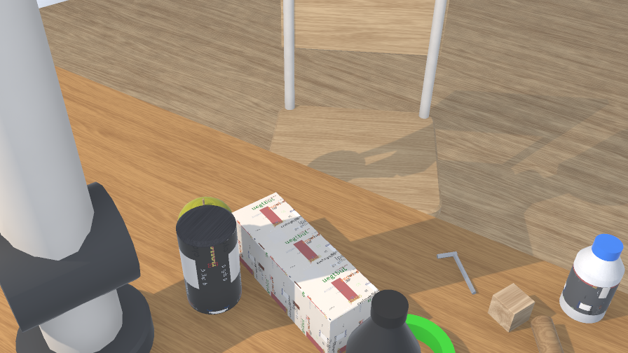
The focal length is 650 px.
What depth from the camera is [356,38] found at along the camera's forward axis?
5.598ft

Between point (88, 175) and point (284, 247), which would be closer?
point (284, 247)

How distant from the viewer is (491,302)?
767mm

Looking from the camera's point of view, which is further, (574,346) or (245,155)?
(245,155)

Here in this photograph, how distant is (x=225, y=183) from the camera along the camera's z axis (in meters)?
0.957

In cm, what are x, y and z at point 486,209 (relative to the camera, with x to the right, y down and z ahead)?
(58.9, 11.1, 222.8)

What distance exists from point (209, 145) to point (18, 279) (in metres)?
0.479

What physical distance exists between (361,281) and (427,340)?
10.5 cm

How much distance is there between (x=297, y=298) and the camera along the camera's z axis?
2.394 ft

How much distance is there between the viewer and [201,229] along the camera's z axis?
71.0 centimetres

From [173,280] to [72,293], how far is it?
211 millimetres

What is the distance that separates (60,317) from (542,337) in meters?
0.513

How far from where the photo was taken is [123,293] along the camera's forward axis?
75.2cm

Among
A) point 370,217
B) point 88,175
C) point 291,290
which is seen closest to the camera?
point 291,290

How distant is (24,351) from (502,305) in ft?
1.728

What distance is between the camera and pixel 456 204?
224.5cm

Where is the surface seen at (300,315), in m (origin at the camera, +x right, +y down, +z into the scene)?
(-0.015, 0.158, 0.742)

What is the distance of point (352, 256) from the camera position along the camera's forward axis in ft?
2.785

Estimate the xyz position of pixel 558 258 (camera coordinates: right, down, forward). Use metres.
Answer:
(0.771, 0.257, 2.058)

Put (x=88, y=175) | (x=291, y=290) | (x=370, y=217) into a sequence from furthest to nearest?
(x=88, y=175)
(x=370, y=217)
(x=291, y=290)

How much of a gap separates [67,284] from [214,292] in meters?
0.184

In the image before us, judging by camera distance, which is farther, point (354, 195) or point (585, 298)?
point (354, 195)

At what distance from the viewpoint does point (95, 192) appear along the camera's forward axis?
0.638m
